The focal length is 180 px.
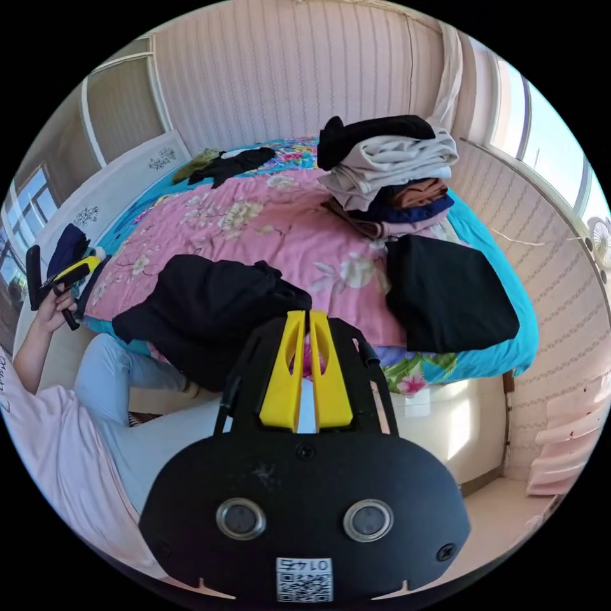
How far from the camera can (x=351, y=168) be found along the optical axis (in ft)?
1.10

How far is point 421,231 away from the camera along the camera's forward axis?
0.45 m

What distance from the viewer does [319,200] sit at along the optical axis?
566mm

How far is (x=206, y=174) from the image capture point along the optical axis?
0.86m

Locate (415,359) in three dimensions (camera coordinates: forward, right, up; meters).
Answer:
(0.308, 0.217, -0.096)

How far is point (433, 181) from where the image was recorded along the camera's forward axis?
344mm

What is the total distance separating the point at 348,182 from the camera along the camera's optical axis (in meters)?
0.37

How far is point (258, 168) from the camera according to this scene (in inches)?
32.92

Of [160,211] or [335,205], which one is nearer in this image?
[335,205]

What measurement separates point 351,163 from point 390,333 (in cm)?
38.2

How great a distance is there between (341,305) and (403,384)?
219 mm

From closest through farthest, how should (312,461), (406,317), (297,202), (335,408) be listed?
(312,461) → (335,408) → (406,317) → (297,202)

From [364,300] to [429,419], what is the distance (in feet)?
2.78

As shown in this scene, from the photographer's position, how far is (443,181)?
0.35 m

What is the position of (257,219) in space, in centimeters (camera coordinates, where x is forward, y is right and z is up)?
(53.4, -15.9, 30.1)

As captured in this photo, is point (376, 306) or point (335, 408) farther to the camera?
point (376, 306)

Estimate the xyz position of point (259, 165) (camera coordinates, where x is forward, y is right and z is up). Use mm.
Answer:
(865, -279, 886)

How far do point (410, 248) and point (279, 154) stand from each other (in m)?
1.20

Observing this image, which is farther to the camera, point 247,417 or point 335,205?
point 335,205

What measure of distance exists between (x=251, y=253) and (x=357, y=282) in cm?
27.9

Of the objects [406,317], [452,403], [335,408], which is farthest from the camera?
[452,403]

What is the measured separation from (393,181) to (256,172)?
0.82 metres

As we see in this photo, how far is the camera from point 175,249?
510 millimetres
